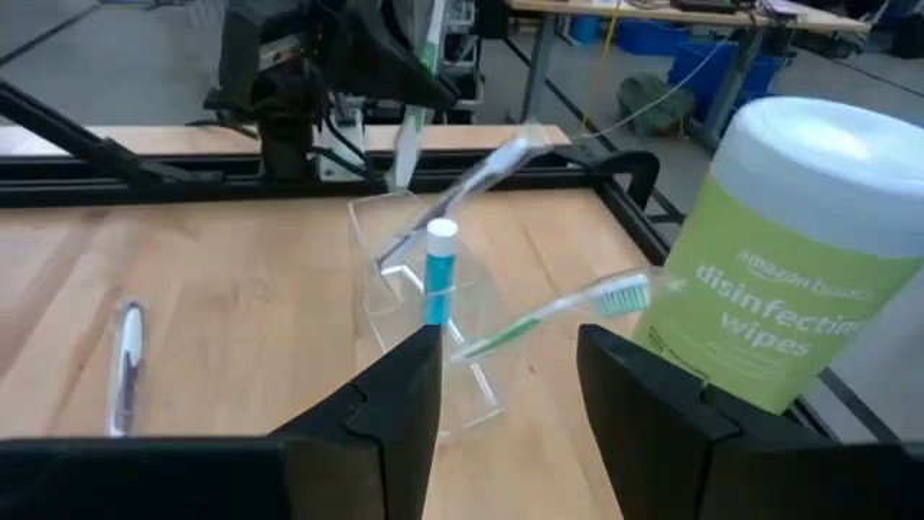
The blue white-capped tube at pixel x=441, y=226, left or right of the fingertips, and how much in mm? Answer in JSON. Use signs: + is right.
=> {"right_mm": -27}
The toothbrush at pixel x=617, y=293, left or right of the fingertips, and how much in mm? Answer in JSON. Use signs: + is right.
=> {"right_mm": 61}
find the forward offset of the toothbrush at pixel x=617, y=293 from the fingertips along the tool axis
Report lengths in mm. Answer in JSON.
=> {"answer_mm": 104}
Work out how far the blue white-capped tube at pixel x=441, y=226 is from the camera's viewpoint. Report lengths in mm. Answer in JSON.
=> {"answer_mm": 333}
